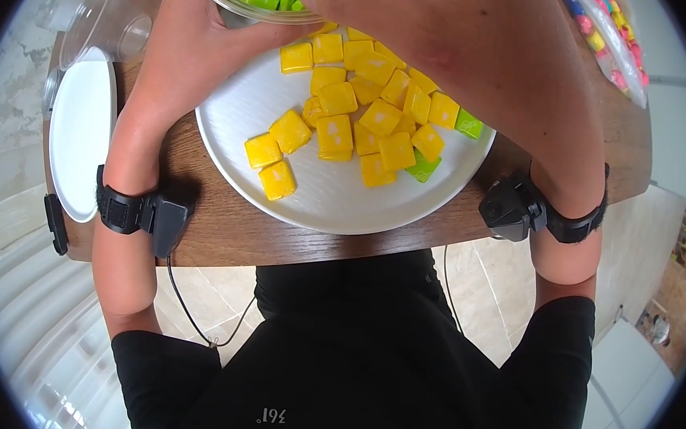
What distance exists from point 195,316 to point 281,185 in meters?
1.377

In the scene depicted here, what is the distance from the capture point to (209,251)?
20.7 cm

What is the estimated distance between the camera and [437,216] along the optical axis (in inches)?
7.69

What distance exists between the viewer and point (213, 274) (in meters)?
1.081

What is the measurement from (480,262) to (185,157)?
3.887 ft

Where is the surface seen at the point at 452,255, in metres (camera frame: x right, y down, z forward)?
(0.488, 0.186, 1.011)

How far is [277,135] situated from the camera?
0.501ft

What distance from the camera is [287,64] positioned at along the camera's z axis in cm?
14.7

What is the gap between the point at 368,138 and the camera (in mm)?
159

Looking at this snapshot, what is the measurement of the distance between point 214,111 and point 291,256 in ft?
0.446

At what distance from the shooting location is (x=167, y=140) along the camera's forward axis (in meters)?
0.176

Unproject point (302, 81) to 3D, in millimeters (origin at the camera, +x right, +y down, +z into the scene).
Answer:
(-29, -94, 155)

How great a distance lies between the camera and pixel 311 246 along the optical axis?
0.206m

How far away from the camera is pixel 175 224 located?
0.165m

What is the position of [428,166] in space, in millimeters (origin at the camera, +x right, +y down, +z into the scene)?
(60, -33, 163)
